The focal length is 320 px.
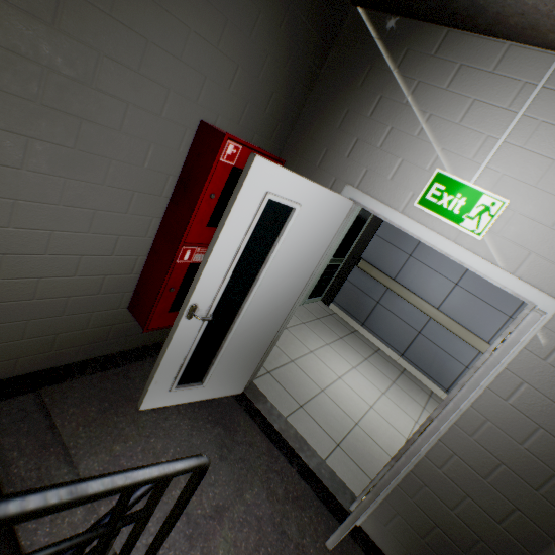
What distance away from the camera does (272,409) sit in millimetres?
3217

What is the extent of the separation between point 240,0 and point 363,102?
3.60ft

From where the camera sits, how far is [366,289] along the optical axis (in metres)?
5.80

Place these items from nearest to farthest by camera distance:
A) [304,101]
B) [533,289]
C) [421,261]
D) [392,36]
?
[533,289] → [392,36] → [304,101] → [421,261]

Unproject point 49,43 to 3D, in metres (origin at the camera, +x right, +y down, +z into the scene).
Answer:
(-1.00, -1.03, 1.38)

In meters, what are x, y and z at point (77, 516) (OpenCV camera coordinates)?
(-1.09, 1.30, 1.83)

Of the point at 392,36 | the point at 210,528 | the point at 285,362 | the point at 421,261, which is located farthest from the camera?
the point at 421,261

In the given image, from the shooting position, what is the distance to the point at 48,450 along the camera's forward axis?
2023 millimetres

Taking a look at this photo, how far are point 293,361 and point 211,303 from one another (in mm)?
2107

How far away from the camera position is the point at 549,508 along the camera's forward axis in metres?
1.93

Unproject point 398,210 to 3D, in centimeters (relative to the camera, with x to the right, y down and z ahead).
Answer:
(88, -49, 232)

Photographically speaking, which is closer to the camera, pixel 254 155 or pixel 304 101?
pixel 254 155

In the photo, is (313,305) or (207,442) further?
(313,305)

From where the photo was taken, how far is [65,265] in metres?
2.06

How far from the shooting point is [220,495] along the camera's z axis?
7.49 ft

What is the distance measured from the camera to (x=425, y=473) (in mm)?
2306

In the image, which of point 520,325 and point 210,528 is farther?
point 210,528

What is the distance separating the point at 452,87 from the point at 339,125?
2.64ft

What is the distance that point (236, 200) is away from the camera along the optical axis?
189 centimetres

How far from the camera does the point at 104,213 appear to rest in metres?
2.03

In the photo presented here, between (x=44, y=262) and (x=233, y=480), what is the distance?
1959 millimetres

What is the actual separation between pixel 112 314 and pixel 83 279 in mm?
473

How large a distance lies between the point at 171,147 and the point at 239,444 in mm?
2324
